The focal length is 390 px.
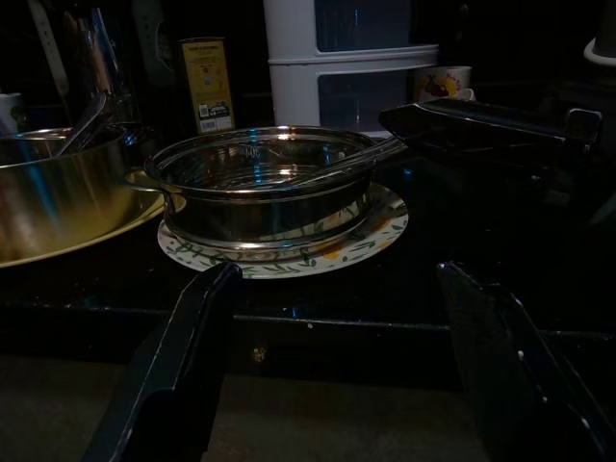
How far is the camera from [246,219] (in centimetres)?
24.9

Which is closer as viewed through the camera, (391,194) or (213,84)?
(391,194)

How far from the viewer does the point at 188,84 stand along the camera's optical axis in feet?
2.043

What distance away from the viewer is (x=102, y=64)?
51.7 cm

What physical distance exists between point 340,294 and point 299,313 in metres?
0.028

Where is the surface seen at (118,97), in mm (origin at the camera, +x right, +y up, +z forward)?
(-264, 173, 535)

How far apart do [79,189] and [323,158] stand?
0.195m

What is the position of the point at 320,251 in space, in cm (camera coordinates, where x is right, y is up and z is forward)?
(0.5, -1.8, 26.4)

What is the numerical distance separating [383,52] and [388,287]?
358 millimetres

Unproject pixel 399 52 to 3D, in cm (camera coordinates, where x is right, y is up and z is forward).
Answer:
(11.1, 21.6, 49.4)

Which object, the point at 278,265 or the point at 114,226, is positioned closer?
the point at 278,265

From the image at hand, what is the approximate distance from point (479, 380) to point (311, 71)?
479 millimetres

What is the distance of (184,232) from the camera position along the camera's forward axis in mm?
275

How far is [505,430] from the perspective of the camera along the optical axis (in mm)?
72

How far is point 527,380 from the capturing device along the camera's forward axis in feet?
0.216

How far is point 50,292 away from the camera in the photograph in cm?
26.3

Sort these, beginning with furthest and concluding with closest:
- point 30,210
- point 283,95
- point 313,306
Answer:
1. point 283,95
2. point 30,210
3. point 313,306

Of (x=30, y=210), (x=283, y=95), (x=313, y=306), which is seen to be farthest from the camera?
(x=283, y=95)

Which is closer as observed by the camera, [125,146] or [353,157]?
[353,157]

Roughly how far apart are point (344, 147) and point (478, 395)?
262mm

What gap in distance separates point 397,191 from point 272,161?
0.119m

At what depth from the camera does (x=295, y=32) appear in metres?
0.488

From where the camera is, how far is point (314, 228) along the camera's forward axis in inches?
10.22
